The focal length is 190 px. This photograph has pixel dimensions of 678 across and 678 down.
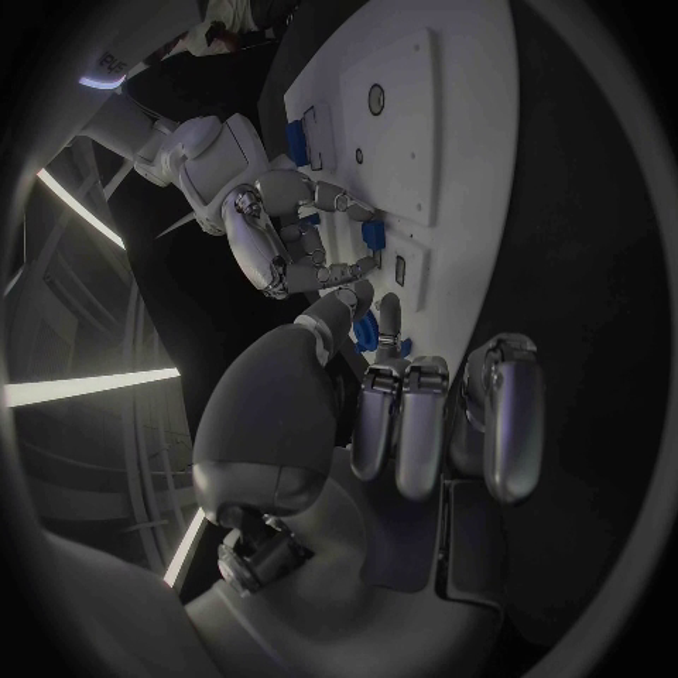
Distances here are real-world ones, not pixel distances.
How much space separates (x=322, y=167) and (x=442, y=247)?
0.17 metres

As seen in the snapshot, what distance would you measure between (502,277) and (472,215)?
38mm

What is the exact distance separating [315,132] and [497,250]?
0.23 metres

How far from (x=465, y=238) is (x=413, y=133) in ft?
0.23

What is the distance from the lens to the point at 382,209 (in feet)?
0.56

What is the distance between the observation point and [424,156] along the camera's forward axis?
9.9cm

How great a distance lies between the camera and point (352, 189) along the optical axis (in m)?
0.19

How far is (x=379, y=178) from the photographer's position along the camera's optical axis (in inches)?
5.79

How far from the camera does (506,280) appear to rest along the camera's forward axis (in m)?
0.10

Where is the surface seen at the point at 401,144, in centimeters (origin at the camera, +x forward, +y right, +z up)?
(11.0, 4.4, 11.6)

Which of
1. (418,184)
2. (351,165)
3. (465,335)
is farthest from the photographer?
(351,165)

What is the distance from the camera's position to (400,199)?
0.448ft

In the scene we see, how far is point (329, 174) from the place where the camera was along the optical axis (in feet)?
0.75

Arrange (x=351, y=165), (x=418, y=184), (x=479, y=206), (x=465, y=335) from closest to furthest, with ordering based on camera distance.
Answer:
(x=479, y=206), (x=418, y=184), (x=465, y=335), (x=351, y=165)

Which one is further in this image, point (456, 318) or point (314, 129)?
point (314, 129)

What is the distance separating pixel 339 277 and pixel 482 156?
0.15 m

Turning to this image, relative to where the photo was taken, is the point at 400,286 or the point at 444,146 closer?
the point at 444,146

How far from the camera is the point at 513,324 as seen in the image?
99 millimetres

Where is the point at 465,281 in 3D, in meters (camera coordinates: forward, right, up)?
(0.120, 0.089, 0.034)

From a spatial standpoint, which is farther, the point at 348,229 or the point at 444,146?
the point at 348,229

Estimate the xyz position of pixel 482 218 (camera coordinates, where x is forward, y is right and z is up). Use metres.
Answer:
(0.090, 0.086, 0.060)

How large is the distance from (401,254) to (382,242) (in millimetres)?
23

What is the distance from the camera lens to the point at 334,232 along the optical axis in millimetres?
283
